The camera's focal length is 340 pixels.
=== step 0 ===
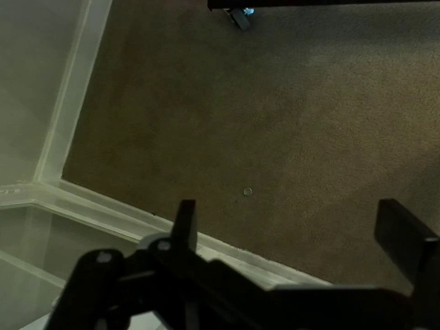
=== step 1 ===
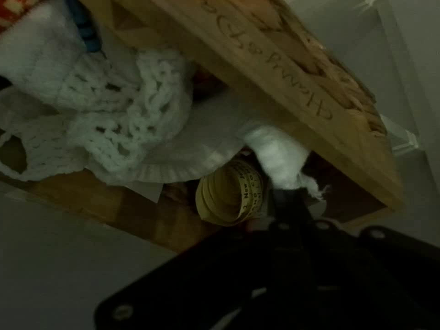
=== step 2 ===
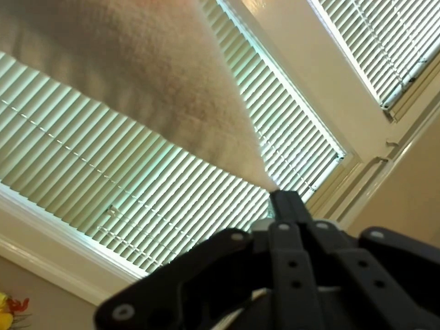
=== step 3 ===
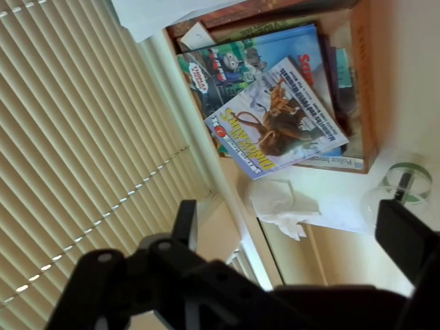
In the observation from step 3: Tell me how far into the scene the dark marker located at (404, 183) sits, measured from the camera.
48.4 centimetres

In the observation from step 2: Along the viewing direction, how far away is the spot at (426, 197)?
102.8 centimetres

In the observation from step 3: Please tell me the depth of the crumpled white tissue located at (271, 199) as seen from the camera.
71.1 centimetres

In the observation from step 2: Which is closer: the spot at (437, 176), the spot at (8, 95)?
the spot at (8, 95)

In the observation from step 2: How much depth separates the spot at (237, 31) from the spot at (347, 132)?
13.4 centimetres

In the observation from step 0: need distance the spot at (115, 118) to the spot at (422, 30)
83.5 centimetres

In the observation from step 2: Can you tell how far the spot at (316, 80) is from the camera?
84.8 centimetres

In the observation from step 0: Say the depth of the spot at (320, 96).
84.3 centimetres

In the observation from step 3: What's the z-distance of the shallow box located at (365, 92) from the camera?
44.9 centimetres

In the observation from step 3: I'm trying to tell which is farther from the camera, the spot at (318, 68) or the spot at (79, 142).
the spot at (79, 142)

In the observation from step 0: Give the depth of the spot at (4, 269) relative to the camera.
55.9 centimetres

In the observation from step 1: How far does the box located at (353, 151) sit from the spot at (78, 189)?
20.8 centimetres

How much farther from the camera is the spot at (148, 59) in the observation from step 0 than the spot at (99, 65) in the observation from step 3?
45.0 centimetres

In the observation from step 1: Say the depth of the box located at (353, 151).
19.7 centimetres

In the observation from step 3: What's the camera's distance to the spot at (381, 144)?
51.3 centimetres

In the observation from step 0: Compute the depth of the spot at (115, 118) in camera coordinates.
100.8 centimetres

